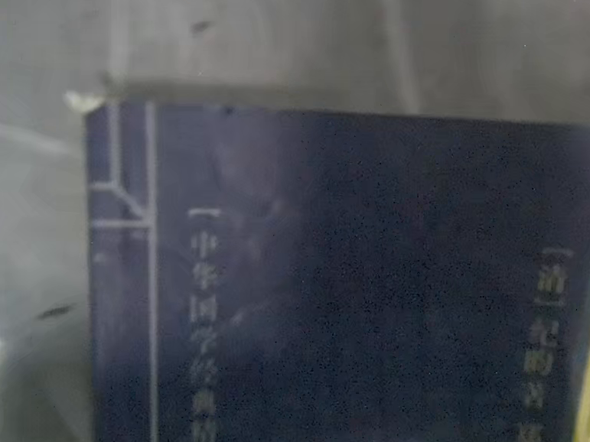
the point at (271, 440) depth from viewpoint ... 8 cm
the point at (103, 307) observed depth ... 8 cm
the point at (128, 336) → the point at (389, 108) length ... 6 cm
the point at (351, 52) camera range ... 9 cm
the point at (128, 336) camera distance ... 8 cm
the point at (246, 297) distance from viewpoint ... 8 cm
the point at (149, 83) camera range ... 9 cm
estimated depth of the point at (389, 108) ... 9 cm
